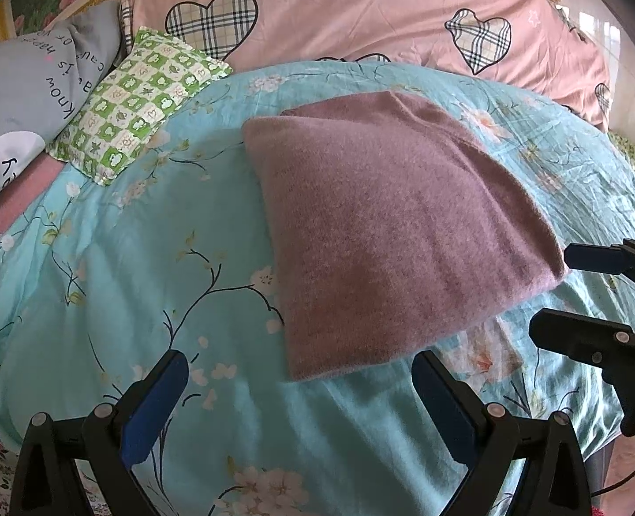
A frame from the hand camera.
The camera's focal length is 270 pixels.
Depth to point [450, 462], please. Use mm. Looks like 113 mm.
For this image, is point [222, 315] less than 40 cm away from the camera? Yep
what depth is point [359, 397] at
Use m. It's roughly 0.138 m from the lens.
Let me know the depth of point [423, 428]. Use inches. 4.9 in.
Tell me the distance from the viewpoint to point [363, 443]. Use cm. 12.2 cm, roughly.
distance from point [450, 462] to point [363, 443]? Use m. Somewhere around 0.059 m.
